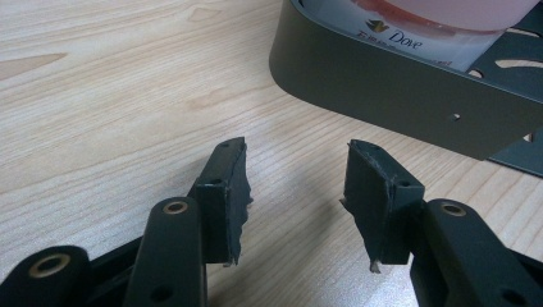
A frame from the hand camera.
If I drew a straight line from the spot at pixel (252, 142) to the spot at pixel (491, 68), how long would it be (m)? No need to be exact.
Close to 0.18 metres.
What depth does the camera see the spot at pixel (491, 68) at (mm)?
That's 184 millimetres.
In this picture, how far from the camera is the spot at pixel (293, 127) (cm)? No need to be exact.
It's 13 centimetres away.
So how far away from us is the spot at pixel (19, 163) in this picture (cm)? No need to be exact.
Its depth is about 10 centimetres.
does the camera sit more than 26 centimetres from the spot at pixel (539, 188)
no
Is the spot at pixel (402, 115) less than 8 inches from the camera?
yes
